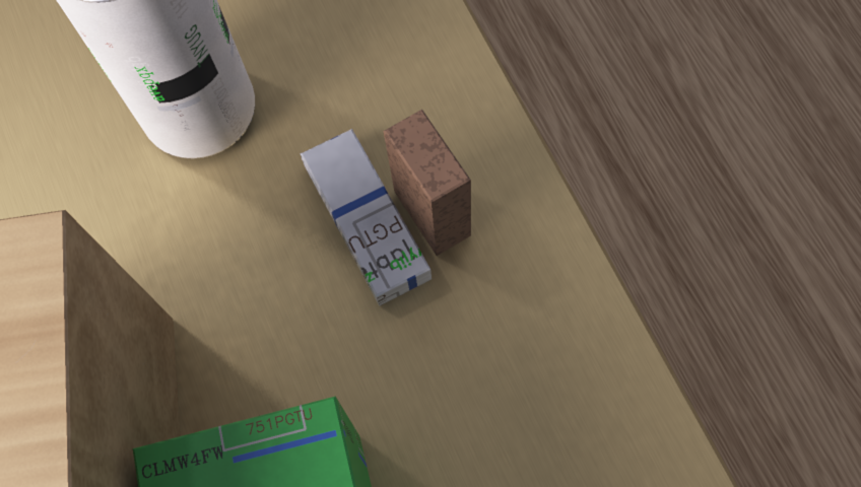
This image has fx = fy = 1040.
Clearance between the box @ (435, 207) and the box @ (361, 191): 0.004 m
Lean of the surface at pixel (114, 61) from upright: 0 deg
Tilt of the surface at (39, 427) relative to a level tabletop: 0 deg
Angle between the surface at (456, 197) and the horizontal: 90 deg
